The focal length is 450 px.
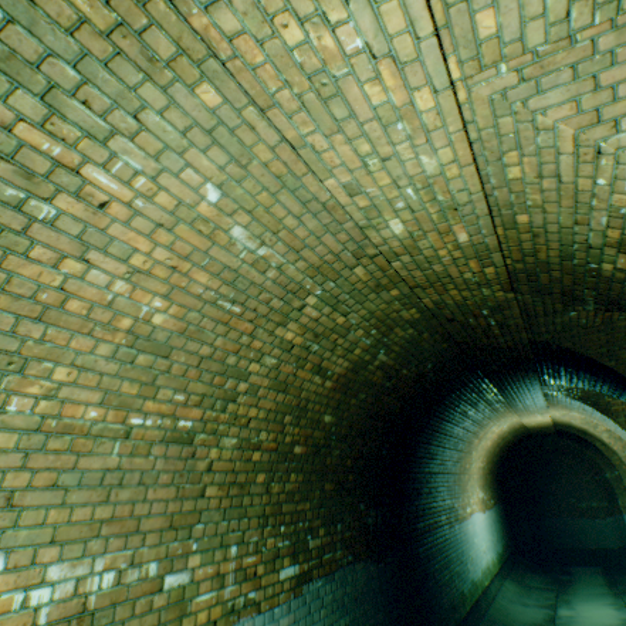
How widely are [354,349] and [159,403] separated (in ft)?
7.64

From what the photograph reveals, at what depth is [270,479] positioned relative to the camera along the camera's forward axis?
15.1 ft

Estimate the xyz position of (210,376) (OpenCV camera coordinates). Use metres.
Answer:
(-0.78, 0.46, 3.51)

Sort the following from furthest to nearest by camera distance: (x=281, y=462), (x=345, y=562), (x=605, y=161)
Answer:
1. (x=345, y=562)
2. (x=281, y=462)
3. (x=605, y=161)

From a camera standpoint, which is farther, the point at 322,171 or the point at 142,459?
the point at 142,459

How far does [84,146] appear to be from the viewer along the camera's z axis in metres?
1.93

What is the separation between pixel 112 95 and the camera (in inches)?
71.5

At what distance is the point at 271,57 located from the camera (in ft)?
5.65

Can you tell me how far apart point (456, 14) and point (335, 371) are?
375 centimetres

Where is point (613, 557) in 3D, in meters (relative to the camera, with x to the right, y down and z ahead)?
(11.47, 9.15, 18.86)

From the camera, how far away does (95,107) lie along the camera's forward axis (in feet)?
5.98

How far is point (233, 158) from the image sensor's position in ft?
7.64

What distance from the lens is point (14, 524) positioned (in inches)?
97.3

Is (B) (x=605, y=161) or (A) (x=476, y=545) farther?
(A) (x=476, y=545)

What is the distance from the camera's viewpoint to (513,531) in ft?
66.3

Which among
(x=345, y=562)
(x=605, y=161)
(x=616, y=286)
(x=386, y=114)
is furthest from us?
(x=345, y=562)

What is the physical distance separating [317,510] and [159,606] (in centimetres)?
242

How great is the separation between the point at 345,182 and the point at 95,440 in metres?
2.15

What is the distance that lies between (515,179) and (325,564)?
15.3 feet

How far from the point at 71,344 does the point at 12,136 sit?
1.16 metres

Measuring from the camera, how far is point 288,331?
395cm

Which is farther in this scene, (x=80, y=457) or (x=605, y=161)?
(x=80, y=457)

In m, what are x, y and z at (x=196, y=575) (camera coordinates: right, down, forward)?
(-0.87, 1.92, 3.65)
